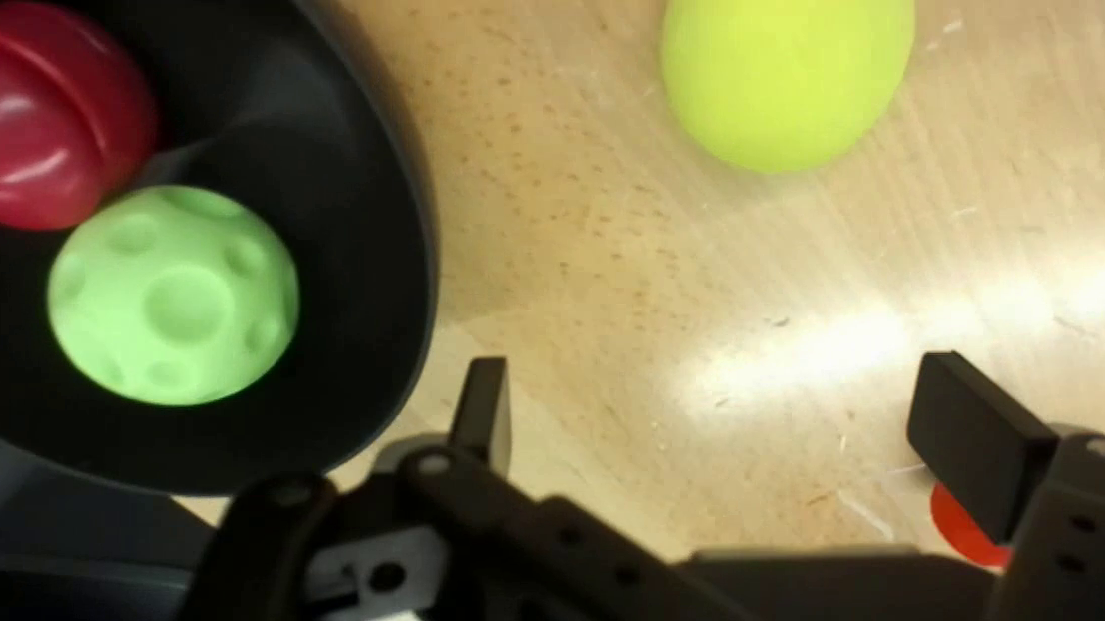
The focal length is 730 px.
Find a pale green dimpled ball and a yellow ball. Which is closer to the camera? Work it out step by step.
Pale green dimpled ball: at (172, 276), depth: about 19.5 cm
Yellow ball: at (784, 68), depth: about 16.3 cm
Comparison: 16.3 < 19.5
Closer: yellow ball
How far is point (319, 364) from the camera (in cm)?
23.8
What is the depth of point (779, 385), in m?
0.274
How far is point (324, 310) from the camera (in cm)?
24.8
